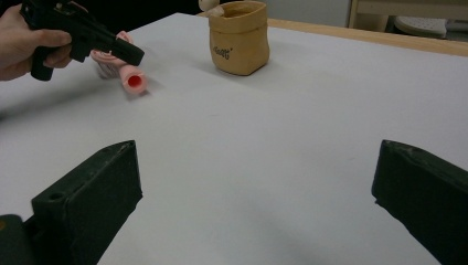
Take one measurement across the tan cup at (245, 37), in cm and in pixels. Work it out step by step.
True size: about 7.4 cm
Endpoints: (209, 39), (266, 36)
Apparent size = sqrt((266 - 209)^2 + (39 - 36)^2) = 57 px
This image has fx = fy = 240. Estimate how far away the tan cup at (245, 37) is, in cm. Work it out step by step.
Distance from the camera = focal length * true size / apparent size = 240 * 7.4 / 57 = 31.2 cm
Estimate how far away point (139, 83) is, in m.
0.33
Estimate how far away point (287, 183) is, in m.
0.19
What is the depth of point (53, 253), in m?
0.06
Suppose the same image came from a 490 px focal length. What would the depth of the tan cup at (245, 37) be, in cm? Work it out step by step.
Distance from the camera = focal length * true size / apparent size = 490 * 7.4 / 57 = 63.6 cm
